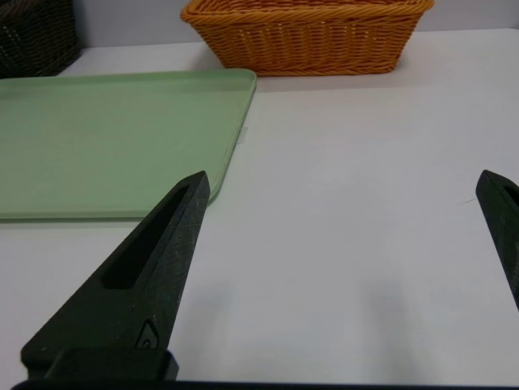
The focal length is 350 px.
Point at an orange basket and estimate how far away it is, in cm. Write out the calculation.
Position in the image: (273, 37)
Edges: (203, 37), (408, 37)
Size in pixels = 408 - 203 = 205 px
Actual size: about 24.5 cm
Depth = focal length * actual size / size in pixels = 350 * 24.5 / 205 = 41.8 cm
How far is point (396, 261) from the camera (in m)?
0.231
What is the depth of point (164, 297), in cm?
8.3
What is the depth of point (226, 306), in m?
0.212
